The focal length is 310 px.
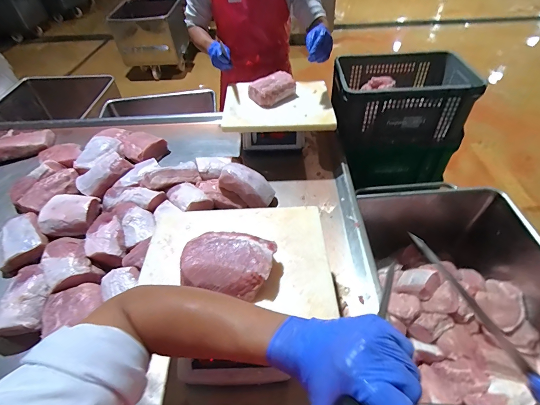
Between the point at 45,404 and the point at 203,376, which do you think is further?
the point at 203,376

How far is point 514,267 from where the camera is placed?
1105 mm

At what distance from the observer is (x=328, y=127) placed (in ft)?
3.172

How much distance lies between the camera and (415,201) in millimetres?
1155

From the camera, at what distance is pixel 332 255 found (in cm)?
83.0

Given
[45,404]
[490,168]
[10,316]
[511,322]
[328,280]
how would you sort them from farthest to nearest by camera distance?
1. [490,168]
2. [511,322]
3. [10,316]
4. [328,280]
5. [45,404]

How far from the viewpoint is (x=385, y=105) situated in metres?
1.152

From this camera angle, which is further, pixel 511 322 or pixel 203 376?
pixel 511 322

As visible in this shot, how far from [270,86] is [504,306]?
3.477ft

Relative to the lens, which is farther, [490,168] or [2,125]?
[490,168]

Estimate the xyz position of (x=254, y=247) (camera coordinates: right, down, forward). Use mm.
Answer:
(-29, 86, 584)

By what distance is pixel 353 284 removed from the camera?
0.773 meters

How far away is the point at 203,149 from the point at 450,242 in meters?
1.125

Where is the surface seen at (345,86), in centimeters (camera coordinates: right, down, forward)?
(28.6, -44.3, 116.8)

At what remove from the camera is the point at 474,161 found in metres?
2.233

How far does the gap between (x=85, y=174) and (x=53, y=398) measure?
88.1 cm

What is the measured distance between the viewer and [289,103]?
1.055m

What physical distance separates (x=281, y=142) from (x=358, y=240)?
17.72 inches

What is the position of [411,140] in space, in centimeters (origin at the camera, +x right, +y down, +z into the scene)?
(57.4, -25.3, 124.9)

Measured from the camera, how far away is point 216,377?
23.56 inches

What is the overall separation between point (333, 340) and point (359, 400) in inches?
1.94

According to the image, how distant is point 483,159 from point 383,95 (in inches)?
62.54

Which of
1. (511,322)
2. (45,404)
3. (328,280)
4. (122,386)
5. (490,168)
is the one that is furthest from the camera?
(490,168)
